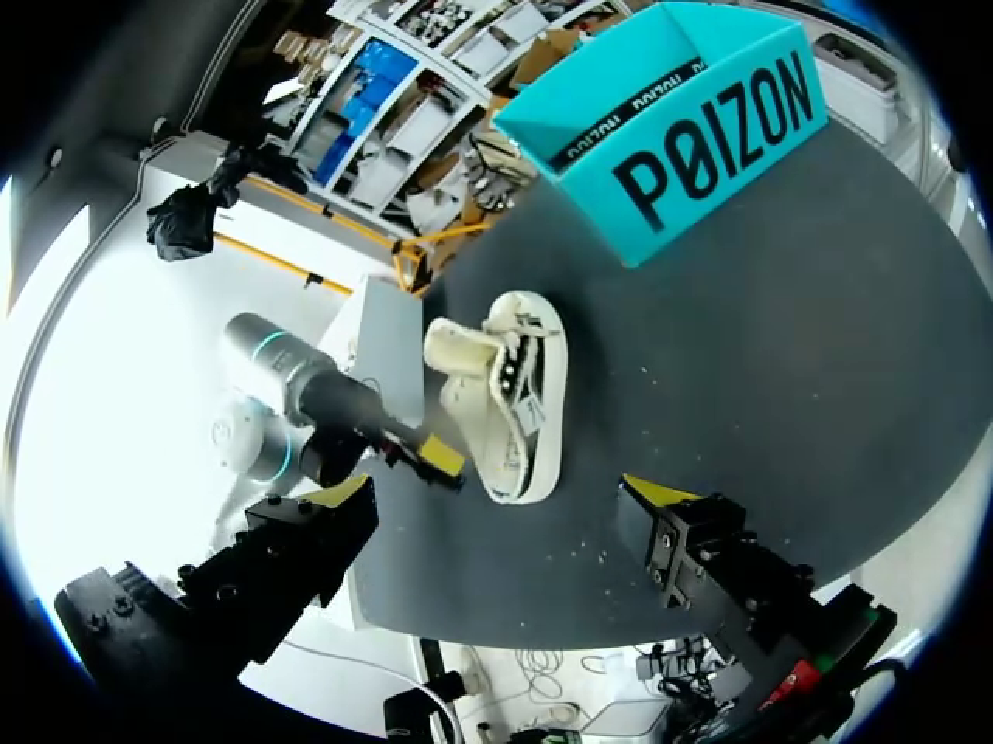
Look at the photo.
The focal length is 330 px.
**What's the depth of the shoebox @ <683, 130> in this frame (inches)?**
8.0 in

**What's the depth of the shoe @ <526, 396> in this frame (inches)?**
13.4 in

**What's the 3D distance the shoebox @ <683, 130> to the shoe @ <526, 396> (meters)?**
0.312 m

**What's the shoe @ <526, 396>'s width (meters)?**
0.134 m

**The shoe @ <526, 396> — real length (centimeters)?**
21.1 cm

